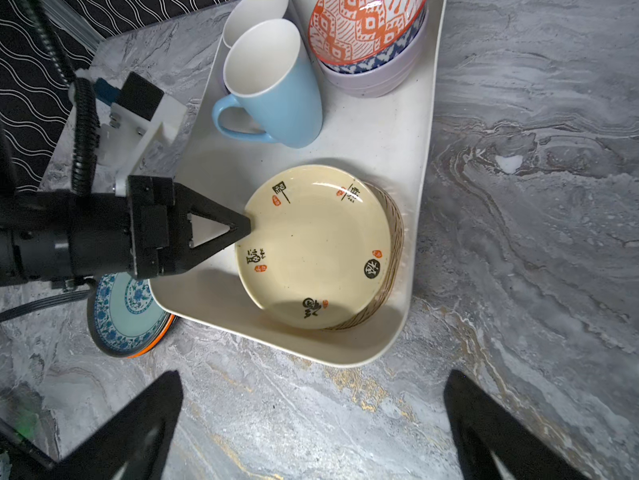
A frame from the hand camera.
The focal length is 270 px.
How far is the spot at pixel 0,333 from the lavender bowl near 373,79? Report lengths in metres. 0.703 m
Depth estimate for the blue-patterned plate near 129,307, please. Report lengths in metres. 0.349 m
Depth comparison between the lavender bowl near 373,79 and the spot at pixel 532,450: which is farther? the lavender bowl near 373,79
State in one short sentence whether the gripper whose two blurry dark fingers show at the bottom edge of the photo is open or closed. The gripper is open.
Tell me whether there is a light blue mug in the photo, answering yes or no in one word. Yes
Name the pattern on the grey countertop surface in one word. Marbled
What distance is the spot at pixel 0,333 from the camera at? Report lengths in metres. 0.453 m
